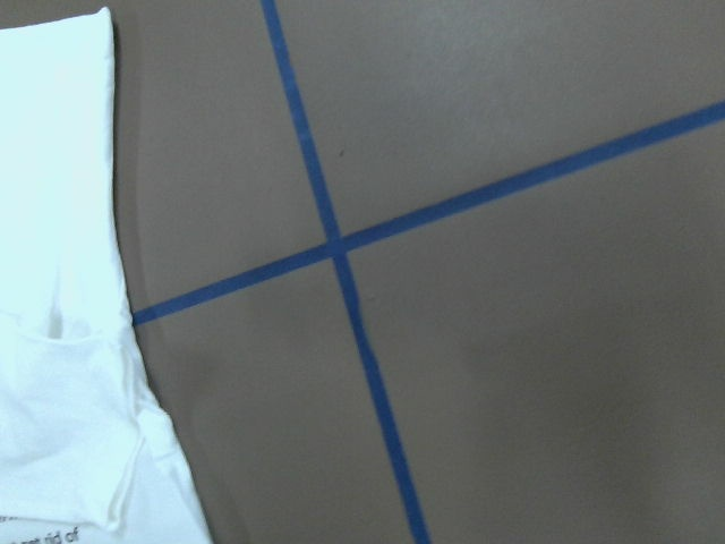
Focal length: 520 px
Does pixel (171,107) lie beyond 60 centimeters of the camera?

no

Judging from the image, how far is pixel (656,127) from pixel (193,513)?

35.0 centimeters

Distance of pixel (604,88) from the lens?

28.2 centimeters

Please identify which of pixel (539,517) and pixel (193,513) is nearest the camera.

pixel (539,517)

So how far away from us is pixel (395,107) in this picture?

31.8 centimeters

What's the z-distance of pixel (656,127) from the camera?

27.2 centimeters

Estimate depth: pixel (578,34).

28.9 centimeters

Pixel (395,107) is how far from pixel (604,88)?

11.6 centimeters

